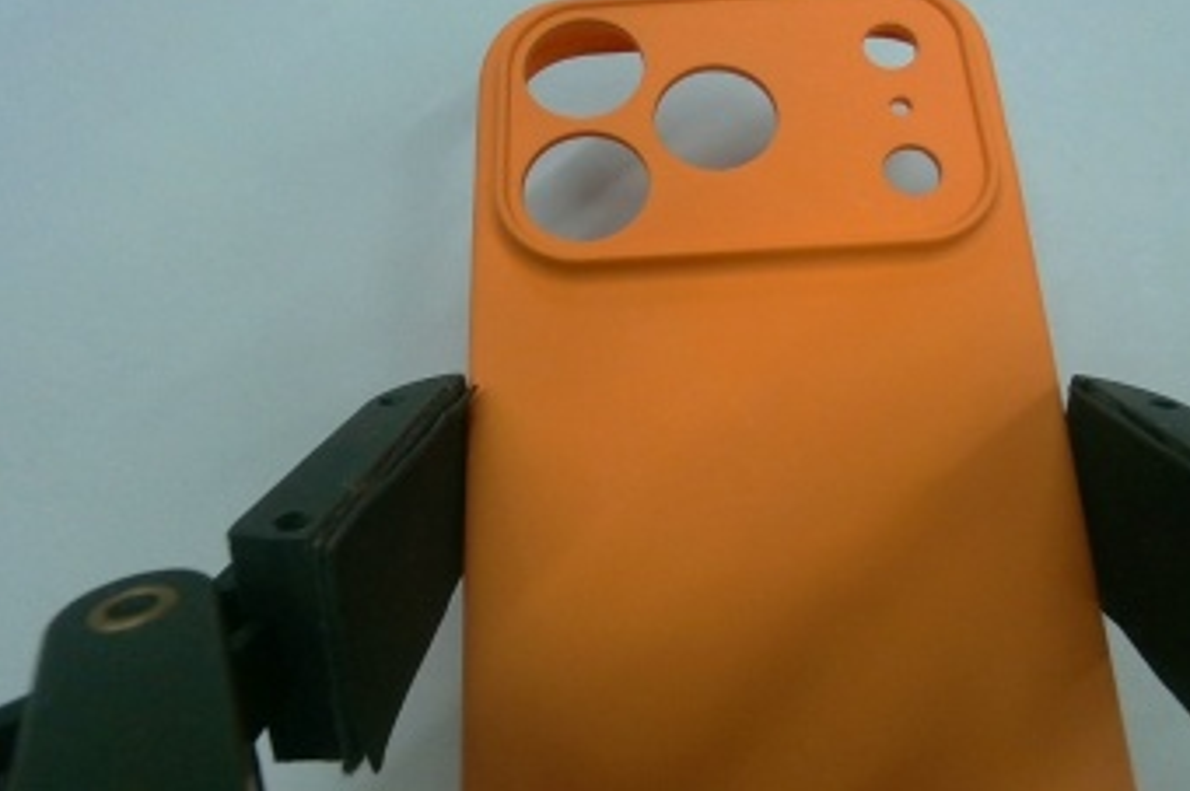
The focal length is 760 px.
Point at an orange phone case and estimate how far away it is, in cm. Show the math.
Location: (782, 607)
Opposite edges: (477, 386), (1055, 386)
Span in pixels = 1055 - 477 = 578 px
Actual span ≈ 6.6 cm
Distance = focal length * actual span / span in pixels = 760 * 6.6 / 578 = 8.7 cm
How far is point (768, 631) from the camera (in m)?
0.078
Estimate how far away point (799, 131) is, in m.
0.094
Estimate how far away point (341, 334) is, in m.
0.131
